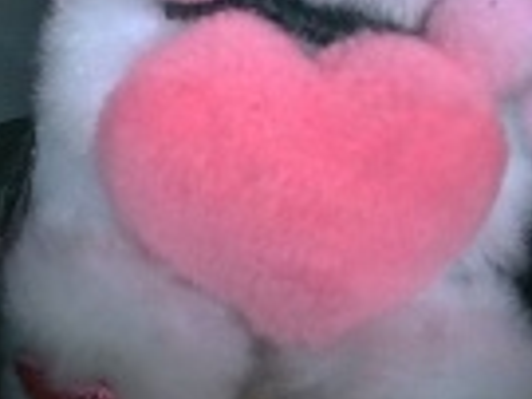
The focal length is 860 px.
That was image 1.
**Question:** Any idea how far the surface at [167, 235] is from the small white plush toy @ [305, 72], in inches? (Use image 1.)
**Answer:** 0.7 inches.

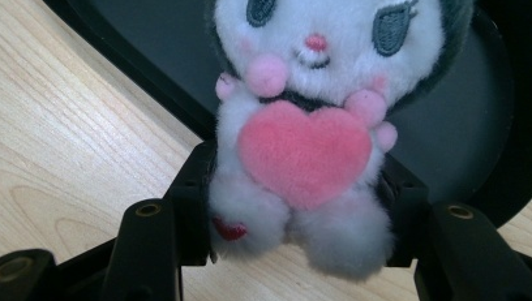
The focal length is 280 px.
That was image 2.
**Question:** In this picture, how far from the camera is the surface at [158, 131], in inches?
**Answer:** 6.2 inches.

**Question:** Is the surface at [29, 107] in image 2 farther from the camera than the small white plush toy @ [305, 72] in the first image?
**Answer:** Yes.

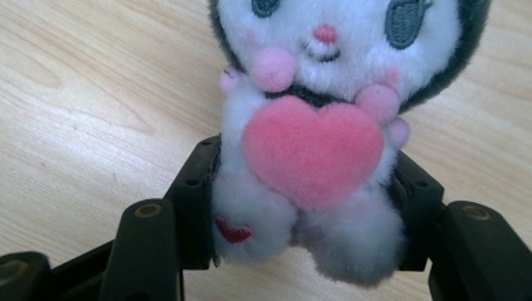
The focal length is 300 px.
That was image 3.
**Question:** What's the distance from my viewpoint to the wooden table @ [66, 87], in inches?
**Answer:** 5.7 inches.

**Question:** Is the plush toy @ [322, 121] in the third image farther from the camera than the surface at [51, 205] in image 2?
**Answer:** No.

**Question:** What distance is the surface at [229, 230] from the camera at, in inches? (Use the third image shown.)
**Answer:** 3.0 inches.

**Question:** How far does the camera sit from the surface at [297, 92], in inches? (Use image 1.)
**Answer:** 2.7 inches.

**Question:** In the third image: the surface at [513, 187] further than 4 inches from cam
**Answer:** Yes.

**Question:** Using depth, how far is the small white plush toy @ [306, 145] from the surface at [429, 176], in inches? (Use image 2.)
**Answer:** 5.0 inches.

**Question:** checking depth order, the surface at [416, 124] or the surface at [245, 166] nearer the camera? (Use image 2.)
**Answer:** The surface at [245, 166].

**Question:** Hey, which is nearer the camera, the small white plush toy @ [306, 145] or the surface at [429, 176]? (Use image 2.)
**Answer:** The small white plush toy @ [306, 145].

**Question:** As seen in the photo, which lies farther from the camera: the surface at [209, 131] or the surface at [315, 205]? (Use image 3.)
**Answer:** The surface at [209, 131].

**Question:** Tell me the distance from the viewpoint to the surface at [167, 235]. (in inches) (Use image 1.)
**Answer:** 2.8 inches.

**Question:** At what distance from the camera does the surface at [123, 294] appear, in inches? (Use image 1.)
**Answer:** 2.9 inches.

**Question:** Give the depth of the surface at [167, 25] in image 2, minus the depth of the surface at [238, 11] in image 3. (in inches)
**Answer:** 3.2 inches.

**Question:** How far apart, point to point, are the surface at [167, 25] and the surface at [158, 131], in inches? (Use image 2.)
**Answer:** 2.3 inches.

